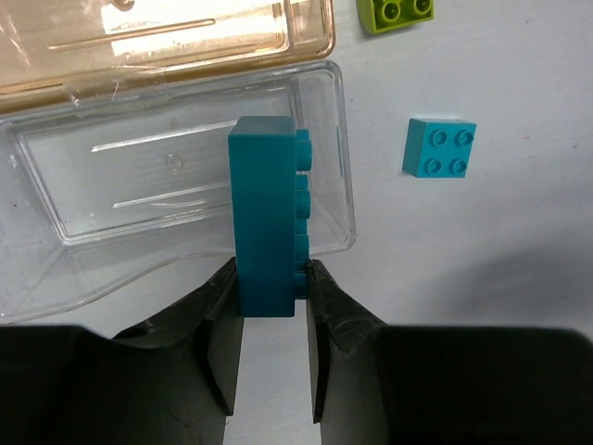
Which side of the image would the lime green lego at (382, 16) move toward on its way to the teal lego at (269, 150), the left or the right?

left

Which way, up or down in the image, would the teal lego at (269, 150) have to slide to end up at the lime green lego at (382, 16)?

up

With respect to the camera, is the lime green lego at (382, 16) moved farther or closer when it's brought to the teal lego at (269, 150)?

closer

